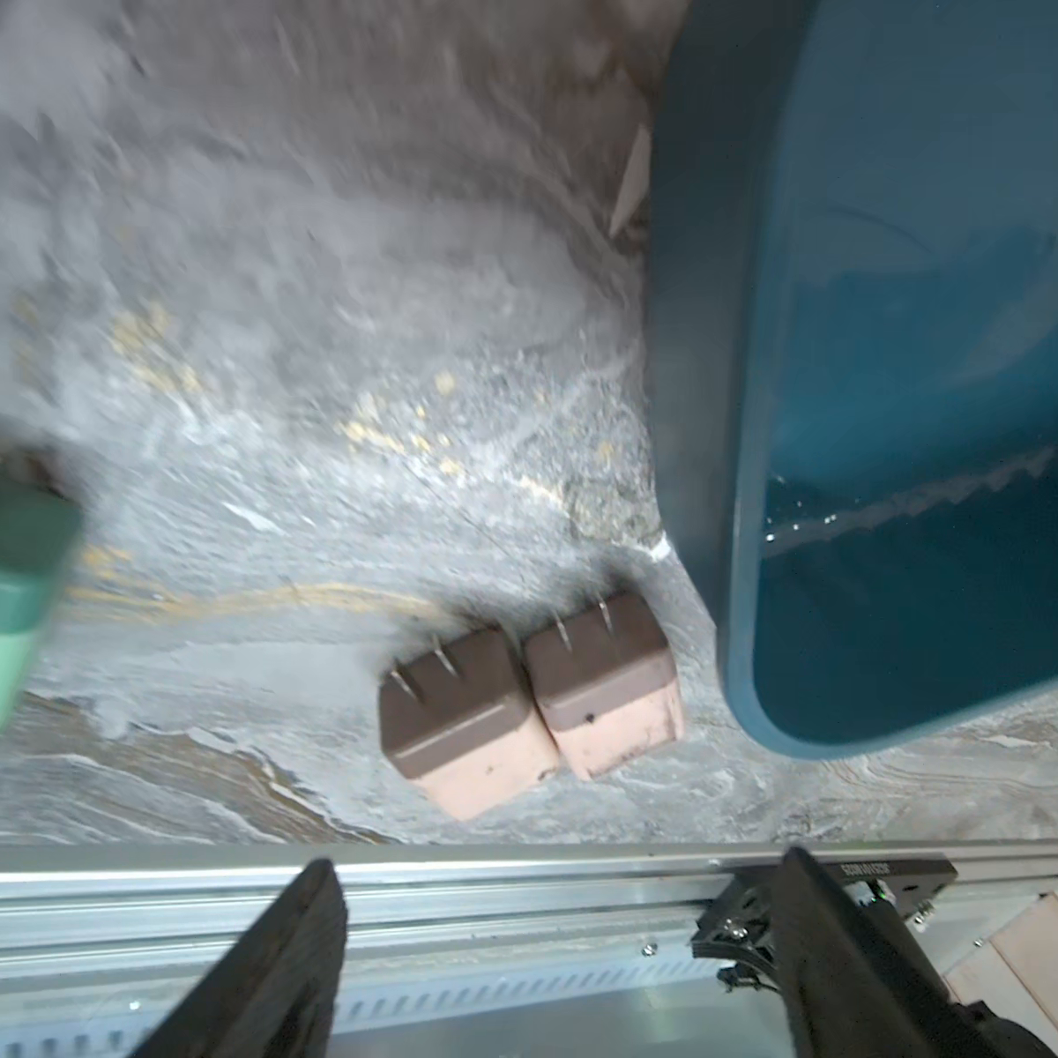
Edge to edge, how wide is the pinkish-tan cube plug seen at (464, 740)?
4.2cm
